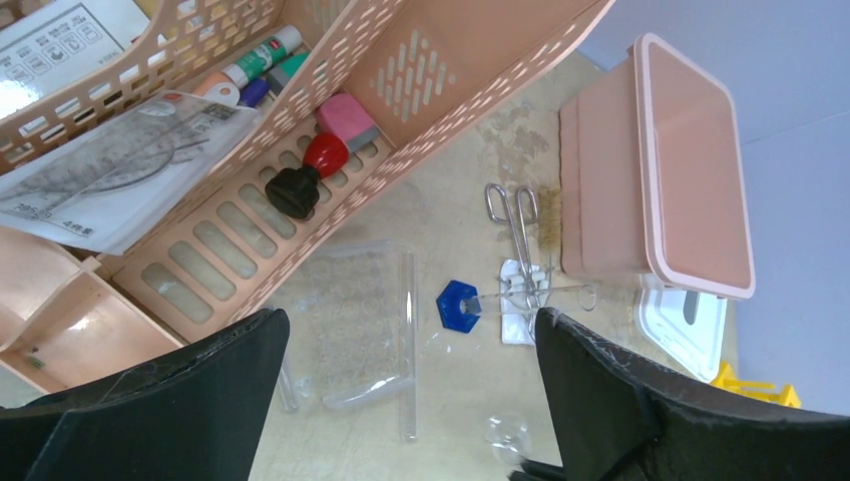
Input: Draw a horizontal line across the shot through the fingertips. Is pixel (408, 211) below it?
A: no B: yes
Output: A
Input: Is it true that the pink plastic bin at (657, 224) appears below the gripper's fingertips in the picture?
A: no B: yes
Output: A
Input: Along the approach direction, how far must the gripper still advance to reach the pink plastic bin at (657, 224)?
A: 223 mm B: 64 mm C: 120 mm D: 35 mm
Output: A
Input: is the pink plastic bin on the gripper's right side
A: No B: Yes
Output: B
